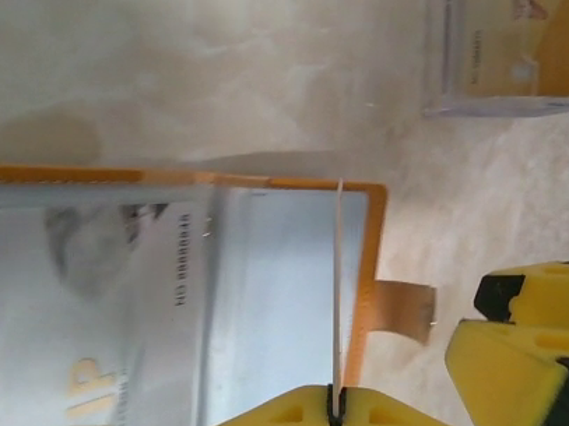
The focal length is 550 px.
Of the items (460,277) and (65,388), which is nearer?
(65,388)

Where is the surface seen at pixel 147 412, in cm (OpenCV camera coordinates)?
(-3.7, 5.4, 15.1)

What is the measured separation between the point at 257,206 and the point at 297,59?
54 millimetres

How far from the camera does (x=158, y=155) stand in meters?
0.153

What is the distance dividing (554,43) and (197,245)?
19.6cm

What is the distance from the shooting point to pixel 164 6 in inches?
5.77

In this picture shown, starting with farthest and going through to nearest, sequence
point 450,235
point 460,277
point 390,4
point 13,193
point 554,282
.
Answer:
point 460,277, point 450,235, point 390,4, point 554,282, point 13,193

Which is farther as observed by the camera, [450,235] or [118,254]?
[450,235]

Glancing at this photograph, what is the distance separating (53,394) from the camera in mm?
130

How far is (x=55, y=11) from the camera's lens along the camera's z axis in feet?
0.416

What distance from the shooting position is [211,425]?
0.556 feet

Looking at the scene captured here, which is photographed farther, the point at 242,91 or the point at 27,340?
the point at 242,91

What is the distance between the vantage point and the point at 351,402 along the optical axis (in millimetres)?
83

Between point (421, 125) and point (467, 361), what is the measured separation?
0.137m

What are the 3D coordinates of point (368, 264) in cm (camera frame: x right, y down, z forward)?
(3.3, 2.0, 21.4)

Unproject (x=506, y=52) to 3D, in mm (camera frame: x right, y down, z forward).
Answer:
(106, -77, 255)

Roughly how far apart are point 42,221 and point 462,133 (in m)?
0.230

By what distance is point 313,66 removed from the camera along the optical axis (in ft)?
0.638

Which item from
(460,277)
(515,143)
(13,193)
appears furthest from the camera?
(515,143)

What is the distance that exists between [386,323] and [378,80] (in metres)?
0.100

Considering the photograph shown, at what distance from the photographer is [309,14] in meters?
0.188

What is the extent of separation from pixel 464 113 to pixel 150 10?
6.79 inches

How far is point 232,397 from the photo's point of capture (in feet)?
0.569
